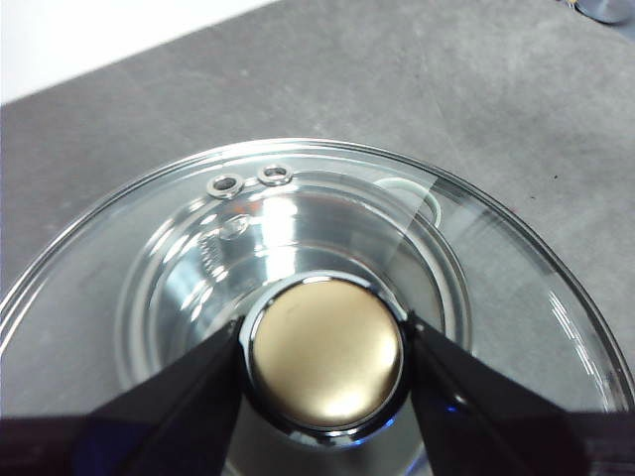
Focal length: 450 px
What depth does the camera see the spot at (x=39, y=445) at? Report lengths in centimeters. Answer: I'd estimate 5.3 centimeters.
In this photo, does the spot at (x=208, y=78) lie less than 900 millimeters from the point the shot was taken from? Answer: Yes
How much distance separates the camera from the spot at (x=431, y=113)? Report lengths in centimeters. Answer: Estimated at 63.7 centimeters.
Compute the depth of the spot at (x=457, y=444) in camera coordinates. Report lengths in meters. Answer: Somewhere near 0.088 meters.
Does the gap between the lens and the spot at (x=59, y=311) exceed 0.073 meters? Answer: Yes
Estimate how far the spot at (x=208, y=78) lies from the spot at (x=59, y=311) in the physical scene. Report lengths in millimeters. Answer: It's about 553 millimeters.
